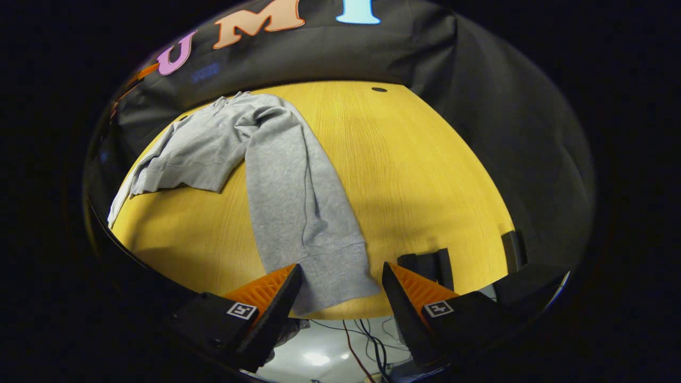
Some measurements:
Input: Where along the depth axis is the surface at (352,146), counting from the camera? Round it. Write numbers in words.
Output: Twenty-eight centimetres
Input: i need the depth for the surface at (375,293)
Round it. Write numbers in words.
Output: Fourteen centimetres
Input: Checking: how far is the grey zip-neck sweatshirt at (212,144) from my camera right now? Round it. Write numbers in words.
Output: Twenty-seven centimetres
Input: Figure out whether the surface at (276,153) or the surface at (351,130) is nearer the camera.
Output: The surface at (276,153)
